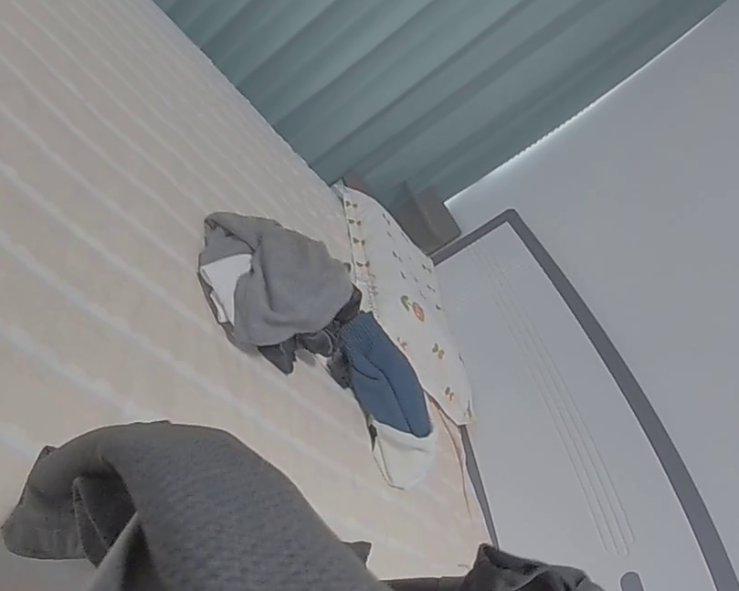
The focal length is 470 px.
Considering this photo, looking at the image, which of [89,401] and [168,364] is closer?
[89,401]

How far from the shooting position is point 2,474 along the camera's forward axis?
0.787 feet

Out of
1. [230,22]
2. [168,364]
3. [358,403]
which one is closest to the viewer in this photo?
[168,364]

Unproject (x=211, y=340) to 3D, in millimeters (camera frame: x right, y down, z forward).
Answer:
(-180, 55, 532)

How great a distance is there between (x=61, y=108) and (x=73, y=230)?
197 millimetres

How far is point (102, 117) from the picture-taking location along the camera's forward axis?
0.542 meters

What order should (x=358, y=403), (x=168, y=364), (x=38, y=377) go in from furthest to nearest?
(x=358, y=403) → (x=168, y=364) → (x=38, y=377)

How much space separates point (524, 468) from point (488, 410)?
190mm

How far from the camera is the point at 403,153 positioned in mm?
1846

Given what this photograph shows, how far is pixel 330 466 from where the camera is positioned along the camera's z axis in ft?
2.096

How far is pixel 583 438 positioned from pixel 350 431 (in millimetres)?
645

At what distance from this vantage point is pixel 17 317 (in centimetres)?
30.0

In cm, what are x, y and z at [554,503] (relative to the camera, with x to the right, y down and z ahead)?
(42.4, 45.4, 103.7)

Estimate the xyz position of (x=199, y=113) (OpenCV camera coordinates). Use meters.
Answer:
(-0.333, -0.372, 0.874)

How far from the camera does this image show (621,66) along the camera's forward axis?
175.0 cm

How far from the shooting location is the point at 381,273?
3.908ft

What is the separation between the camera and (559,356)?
4.157 ft

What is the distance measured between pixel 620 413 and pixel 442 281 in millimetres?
741

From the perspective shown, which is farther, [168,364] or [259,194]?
[259,194]

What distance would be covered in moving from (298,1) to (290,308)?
1264 millimetres

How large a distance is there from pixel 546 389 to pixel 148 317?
105.0 cm

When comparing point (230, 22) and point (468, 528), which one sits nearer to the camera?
point (468, 528)

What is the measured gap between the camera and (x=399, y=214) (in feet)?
6.364
